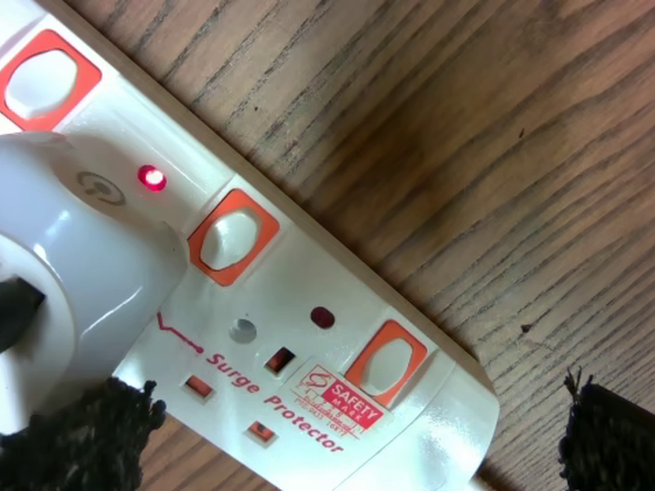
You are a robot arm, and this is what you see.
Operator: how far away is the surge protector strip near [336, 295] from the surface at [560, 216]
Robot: 7.3 cm
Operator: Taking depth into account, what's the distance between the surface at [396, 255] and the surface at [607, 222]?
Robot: 6.6 cm
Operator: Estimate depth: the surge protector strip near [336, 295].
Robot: 11.8 cm
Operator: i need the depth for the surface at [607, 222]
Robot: 12.9 cm
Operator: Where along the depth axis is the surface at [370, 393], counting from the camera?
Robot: 12.2 cm
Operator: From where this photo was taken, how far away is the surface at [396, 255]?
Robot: 13.6 cm
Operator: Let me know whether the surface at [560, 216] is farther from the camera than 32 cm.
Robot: no
